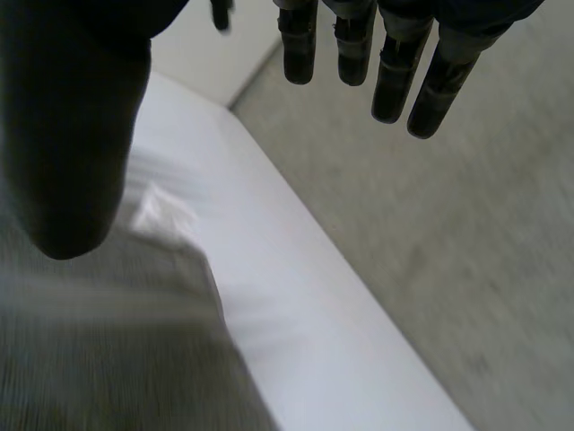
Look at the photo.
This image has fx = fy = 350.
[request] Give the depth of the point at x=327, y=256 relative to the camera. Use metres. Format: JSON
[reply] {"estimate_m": 0.663}
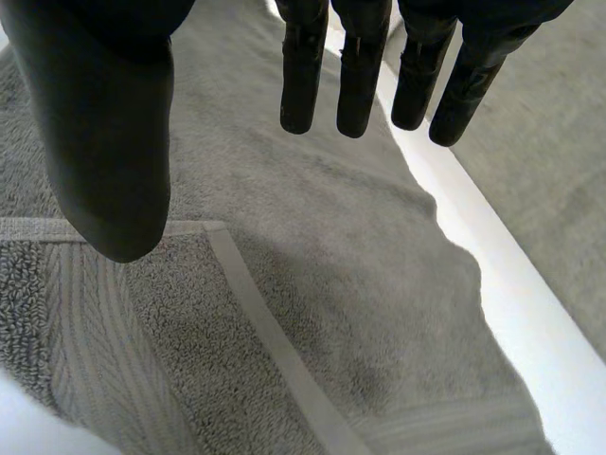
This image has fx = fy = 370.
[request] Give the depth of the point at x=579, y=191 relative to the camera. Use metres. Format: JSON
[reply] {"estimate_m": 0.562}
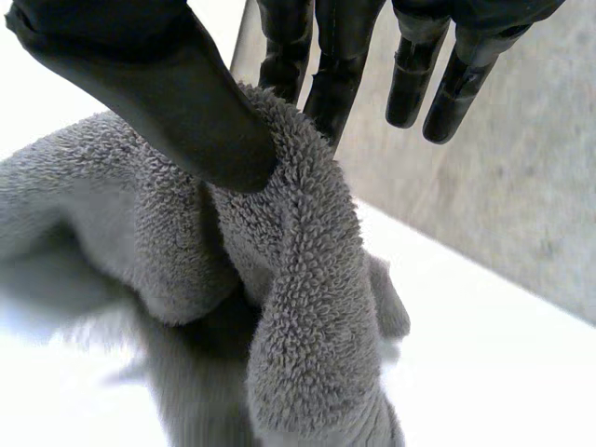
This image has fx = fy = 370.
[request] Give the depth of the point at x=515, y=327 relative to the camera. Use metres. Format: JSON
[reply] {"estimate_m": 0.461}
